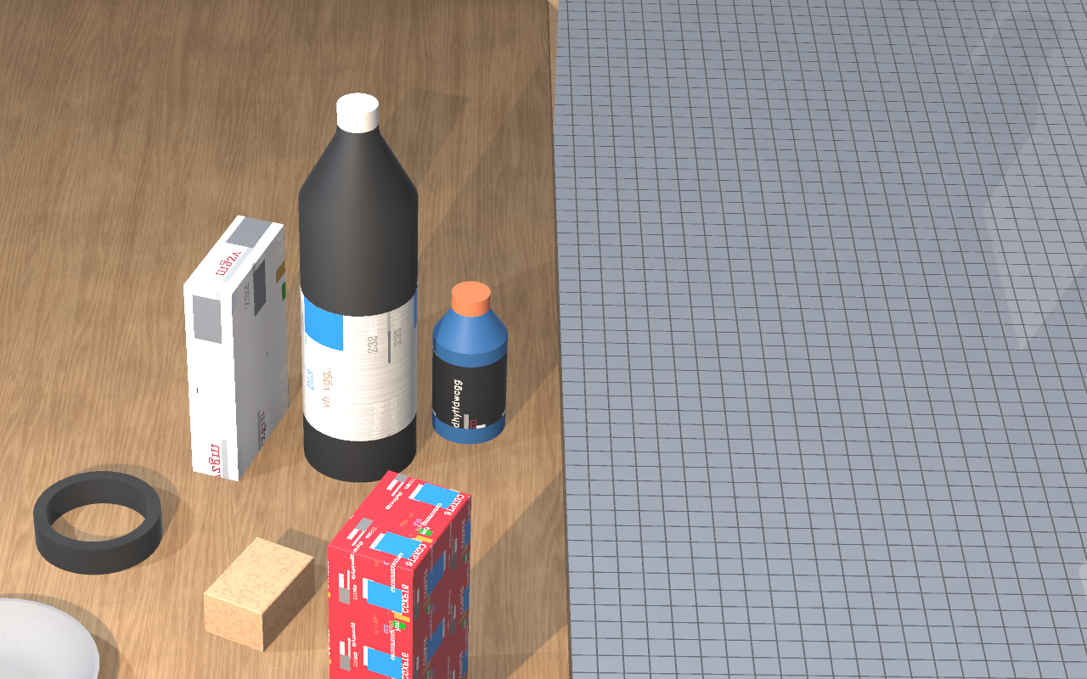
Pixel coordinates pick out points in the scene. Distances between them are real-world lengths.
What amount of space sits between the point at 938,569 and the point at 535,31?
2.546ft

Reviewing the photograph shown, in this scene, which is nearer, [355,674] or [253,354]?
[355,674]

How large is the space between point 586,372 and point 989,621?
0.614m

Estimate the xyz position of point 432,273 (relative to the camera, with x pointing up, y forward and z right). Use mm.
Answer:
(56, 2426, -95)

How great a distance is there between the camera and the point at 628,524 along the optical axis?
3151 millimetres

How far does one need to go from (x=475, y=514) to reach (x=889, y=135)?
1837 millimetres

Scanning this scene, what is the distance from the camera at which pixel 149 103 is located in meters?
2.646

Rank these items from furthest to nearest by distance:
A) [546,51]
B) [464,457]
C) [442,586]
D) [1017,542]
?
1. [1017,542]
2. [546,51]
3. [464,457]
4. [442,586]

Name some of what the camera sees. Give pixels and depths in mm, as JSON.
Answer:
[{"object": "box", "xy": [259, 594], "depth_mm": 2014}]

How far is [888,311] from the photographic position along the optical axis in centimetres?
351.5

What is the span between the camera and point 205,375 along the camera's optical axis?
6.990ft

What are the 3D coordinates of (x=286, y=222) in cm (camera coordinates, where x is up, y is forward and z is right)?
(10.2, 248.5, -22.5)

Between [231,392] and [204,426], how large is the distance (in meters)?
0.045

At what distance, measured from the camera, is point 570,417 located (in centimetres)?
331.2

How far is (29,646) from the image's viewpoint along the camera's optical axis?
6.574ft

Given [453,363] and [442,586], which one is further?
[453,363]

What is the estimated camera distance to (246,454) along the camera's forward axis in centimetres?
218.4

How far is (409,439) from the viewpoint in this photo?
7.185 feet
